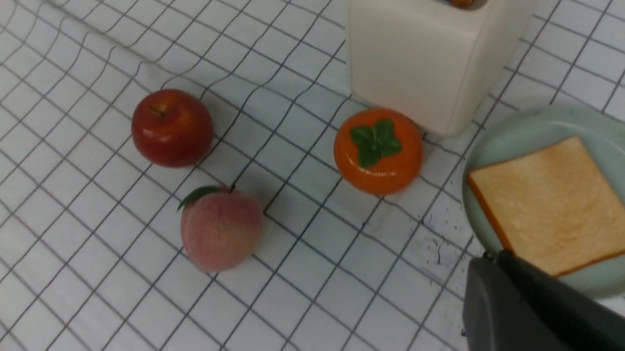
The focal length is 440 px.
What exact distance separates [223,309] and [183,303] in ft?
0.139

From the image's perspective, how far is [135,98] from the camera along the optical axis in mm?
553

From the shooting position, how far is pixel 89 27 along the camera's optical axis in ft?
2.025

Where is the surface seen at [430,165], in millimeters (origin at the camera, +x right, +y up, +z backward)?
(113, 19, -462)

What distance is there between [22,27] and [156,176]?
34.9cm

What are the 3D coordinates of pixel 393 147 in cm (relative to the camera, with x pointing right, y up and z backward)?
(6.7, 3.4, -41.3)

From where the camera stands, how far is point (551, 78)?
480mm

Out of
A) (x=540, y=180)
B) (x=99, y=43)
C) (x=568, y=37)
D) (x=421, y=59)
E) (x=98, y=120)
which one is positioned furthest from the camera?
(x=99, y=43)

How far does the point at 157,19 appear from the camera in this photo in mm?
606

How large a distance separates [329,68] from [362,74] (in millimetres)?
111

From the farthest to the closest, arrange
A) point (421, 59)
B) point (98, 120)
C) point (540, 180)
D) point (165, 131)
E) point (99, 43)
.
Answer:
point (99, 43) → point (98, 120) → point (165, 131) → point (540, 180) → point (421, 59)

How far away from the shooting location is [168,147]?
1.469 ft

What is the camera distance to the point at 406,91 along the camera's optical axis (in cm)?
40.6

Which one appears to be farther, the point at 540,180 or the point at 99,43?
the point at 99,43

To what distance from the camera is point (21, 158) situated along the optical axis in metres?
0.547

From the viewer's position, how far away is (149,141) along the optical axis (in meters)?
0.448

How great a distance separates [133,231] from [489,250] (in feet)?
1.208

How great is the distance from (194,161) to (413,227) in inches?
9.52

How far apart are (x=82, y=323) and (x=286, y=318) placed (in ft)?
0.695

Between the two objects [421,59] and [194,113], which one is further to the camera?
[194,113]

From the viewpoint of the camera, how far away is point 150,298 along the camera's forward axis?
1.483ft

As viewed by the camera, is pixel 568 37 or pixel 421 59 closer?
pixel 421 59

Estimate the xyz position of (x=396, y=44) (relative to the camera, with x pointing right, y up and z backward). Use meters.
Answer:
(0.062, 0.114, -0.365)
